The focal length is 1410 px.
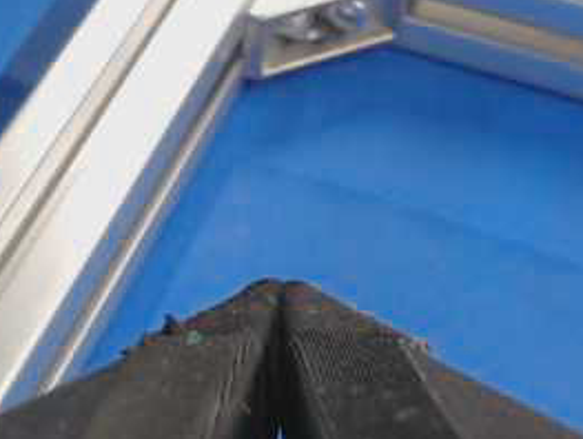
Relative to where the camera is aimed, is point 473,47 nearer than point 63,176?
No

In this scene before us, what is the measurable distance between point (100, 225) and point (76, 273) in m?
0.012

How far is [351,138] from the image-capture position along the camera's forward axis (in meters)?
0.297

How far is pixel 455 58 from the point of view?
1.029ft

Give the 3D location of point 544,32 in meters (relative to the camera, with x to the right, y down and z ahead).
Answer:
(0.055, -0.041, 0.308)

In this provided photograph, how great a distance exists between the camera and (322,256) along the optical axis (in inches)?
10.74

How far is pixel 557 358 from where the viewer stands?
0.259 metres

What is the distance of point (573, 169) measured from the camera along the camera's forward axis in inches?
11.63

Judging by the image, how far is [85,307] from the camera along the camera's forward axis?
0.248m

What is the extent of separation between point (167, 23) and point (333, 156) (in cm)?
4.3

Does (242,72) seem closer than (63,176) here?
No

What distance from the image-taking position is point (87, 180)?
0.253 metres

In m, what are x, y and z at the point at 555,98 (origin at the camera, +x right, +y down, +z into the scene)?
(0.058, -0.026, 0.310)

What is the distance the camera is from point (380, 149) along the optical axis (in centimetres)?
29.5

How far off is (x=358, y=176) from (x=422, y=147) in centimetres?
1.7

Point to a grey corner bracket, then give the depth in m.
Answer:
[320, 14], 0.301 m

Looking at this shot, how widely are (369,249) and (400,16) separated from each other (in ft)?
0.205
